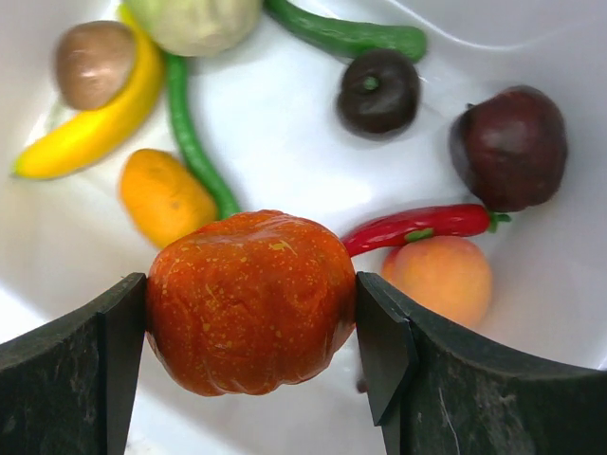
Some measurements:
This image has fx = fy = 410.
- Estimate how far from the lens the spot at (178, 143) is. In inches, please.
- 12.5 inches
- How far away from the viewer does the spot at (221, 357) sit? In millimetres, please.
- 114 millimetres
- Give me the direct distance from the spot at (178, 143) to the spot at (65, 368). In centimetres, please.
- 26.0 centimetres
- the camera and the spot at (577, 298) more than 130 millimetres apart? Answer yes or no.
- yes
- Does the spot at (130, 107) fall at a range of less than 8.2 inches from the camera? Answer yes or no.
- no
